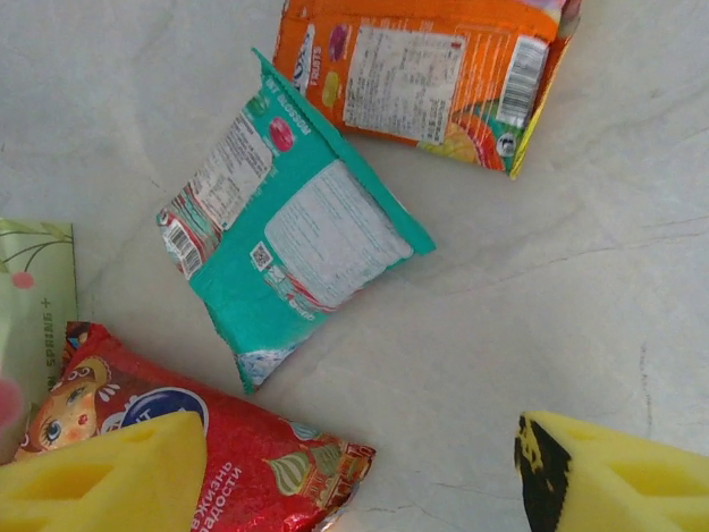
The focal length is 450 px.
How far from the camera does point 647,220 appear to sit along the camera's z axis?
0.196 m

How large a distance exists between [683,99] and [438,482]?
21.2 centimetres

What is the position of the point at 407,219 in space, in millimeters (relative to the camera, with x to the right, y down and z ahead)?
(25, -22, 209)

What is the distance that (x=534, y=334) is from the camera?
0.212 meters

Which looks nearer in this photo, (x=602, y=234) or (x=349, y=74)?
(x=602, y=234)

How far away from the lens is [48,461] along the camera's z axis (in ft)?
0.229

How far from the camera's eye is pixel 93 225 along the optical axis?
0.354 metres

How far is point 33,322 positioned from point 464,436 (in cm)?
29.3

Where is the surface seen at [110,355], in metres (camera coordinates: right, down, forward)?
(-0.156, 0.057, 0.282)

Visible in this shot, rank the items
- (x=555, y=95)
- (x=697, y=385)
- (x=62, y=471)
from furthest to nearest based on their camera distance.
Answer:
(x=555, y=95)
(x=697, y=385)
(x=62, y=471)

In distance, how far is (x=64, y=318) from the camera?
1.099 ft

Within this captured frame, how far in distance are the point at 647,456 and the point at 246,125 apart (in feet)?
0.705

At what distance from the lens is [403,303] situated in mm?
241

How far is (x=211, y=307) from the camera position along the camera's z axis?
0.868ft

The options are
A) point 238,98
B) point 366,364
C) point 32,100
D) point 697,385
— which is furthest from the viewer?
point 32,100

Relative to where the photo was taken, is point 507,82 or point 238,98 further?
point 238,98

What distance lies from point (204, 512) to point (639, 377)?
214mm

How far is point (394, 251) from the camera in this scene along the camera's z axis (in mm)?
212

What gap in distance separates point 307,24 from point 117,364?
0.761ft

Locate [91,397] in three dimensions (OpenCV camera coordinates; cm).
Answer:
(-15.1, 7.5, 25.2)

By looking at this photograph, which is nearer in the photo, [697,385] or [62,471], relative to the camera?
[62,471]

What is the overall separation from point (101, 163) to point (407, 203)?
26.2cm

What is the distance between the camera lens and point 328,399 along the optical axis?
256 millimetres
